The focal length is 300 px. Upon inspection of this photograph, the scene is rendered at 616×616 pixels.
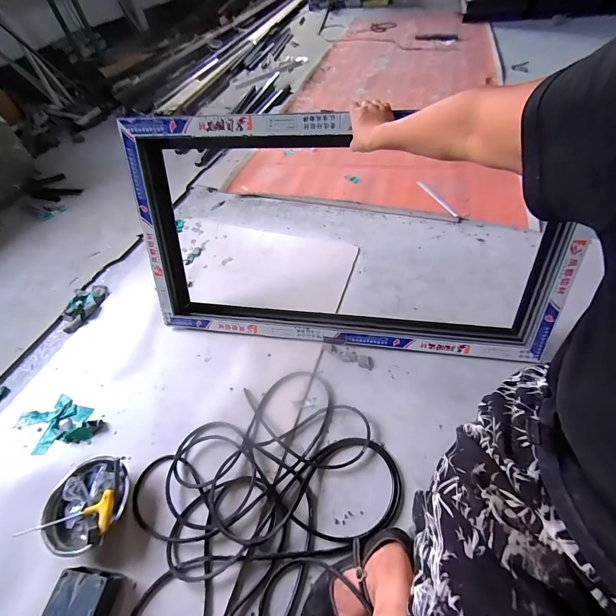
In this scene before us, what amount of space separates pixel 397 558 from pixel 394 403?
329 mm

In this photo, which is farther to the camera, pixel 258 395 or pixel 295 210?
pixel 295 210

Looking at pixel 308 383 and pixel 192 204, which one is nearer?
pixel 308 383

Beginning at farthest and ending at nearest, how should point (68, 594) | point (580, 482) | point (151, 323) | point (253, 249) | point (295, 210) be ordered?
point (295, 210), point (253, 249), point (151, 323), point (68, 594), point (580, 482)

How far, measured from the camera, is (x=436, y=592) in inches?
11.47

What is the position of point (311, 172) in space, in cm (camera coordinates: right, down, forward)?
(1.9, -72.2, 157.7)

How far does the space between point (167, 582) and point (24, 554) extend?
342mm

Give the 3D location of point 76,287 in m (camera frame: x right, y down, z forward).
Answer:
(-0.898, -0.079, 1.151)

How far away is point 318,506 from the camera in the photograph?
0.657 metres

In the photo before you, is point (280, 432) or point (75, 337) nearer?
point (280, 432)

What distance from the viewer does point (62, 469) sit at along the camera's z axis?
0.755 meters

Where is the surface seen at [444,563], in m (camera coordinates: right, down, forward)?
(0.138, 0.259, 0.301)

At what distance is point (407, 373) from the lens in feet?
2.719

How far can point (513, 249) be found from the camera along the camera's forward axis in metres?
1.051

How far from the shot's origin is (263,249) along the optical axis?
1.199 m

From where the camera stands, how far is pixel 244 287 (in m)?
1.074

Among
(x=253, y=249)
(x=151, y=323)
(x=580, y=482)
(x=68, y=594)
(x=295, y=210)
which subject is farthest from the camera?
(x=295, y=210)

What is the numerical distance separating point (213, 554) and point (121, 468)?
0.293m

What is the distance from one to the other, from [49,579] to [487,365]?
1.100 metres

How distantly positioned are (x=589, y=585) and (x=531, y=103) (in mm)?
406

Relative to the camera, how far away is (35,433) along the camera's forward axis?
81.3 cm

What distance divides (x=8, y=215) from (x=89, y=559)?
5.571ft

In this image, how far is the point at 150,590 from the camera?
1.948ft
